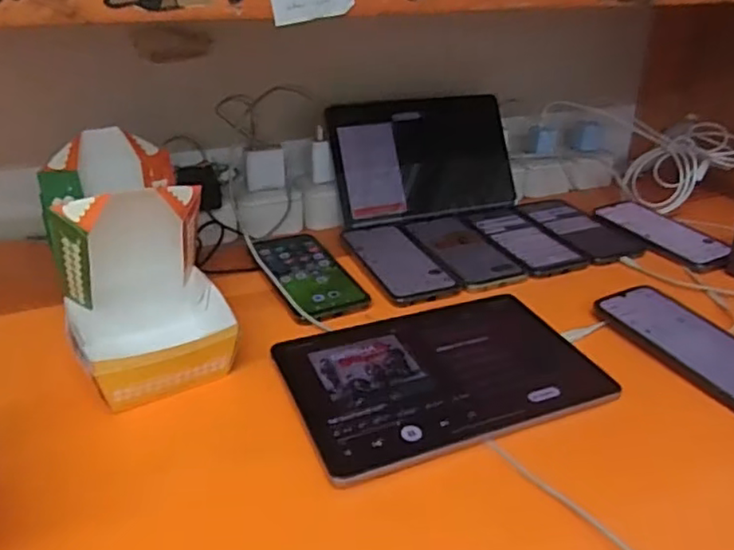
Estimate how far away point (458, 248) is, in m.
0.753
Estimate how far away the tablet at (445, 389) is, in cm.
53.7
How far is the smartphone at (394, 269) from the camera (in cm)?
72.4
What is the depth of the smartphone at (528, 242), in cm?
78.1
